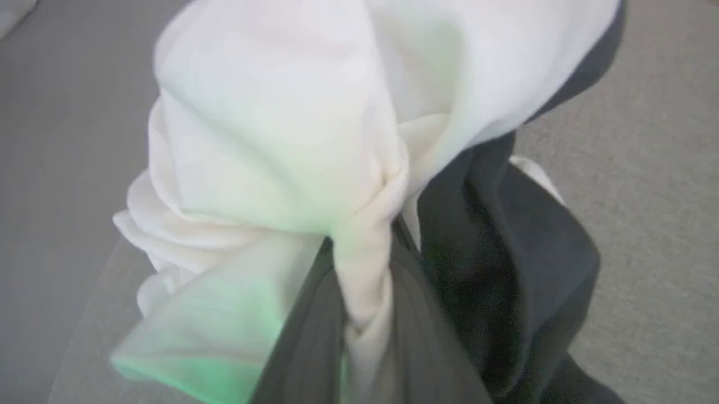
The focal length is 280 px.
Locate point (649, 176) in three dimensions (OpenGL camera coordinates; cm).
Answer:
(13.8, 0.8, -12.4)

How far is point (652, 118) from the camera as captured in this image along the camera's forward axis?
13.0cm

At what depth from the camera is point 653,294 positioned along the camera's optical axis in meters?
0.113

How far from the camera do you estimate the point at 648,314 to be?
112 mm

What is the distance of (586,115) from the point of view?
0.133 metres

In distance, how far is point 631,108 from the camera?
0.132 meters

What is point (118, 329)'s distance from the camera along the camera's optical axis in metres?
0.152

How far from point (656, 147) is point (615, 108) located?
0.027 meters

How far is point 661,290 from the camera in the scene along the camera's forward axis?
113 mm

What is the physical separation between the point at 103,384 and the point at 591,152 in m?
0.288

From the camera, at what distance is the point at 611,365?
4.32 inches

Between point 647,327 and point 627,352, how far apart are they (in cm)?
1.4

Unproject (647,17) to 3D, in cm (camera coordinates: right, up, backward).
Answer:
(16.5, 10.0, -14.4)

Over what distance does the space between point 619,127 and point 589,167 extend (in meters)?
0.028

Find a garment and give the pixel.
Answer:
(199,329)
